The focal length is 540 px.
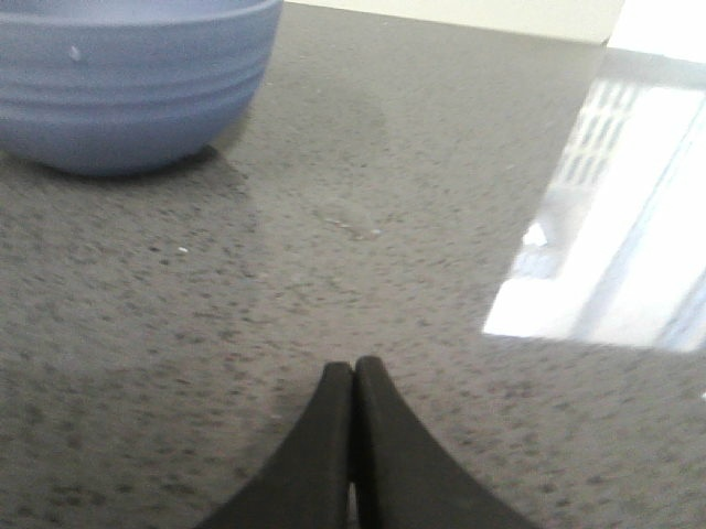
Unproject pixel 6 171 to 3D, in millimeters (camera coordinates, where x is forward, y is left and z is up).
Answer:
(221, 143, 33)

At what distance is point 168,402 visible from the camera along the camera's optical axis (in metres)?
0.145

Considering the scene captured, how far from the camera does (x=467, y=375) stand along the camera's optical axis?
0.169 meters

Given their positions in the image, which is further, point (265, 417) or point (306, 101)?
point (306, 101)

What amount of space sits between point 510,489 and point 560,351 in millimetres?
60

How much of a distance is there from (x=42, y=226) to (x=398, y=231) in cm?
13.4

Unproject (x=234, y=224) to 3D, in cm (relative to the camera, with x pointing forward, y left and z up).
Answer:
(21.4, 4.9, 1.1)

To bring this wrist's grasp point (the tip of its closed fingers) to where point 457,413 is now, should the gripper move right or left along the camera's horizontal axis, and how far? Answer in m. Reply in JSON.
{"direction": "right", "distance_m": 0.028}

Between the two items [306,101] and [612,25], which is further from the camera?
[612,25]

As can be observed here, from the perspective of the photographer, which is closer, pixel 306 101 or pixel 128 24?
pixel 128 24

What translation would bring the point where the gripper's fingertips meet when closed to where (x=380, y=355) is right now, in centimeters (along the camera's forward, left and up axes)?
(5.3, -0.7, -0.1)

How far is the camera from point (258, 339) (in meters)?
0.168

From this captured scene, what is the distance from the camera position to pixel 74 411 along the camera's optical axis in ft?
0.456

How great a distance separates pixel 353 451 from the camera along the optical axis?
0.095 m

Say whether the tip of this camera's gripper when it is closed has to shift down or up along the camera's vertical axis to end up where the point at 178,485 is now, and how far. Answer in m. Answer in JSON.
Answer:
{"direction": "down", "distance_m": 0.023}

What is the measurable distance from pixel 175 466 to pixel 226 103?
0.435ft

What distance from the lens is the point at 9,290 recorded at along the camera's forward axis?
169mm

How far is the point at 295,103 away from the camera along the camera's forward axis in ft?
1.046

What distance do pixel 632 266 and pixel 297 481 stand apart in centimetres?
20.8

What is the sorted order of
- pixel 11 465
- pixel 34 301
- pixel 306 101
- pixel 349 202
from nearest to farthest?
1. pixel 11 465
2. pixel 34 301
3. pixel 349 202
4. pixel 306 101

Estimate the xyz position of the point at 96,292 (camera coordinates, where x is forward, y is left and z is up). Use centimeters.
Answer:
(17.3, 8.3, -1.3)

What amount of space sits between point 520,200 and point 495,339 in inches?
4.08

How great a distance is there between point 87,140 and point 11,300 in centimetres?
5.8

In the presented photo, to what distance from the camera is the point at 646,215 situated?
274 mm

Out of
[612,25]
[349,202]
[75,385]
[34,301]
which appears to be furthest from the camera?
[612,25]

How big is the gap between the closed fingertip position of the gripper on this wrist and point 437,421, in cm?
4.5

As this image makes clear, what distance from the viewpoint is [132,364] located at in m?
0.153
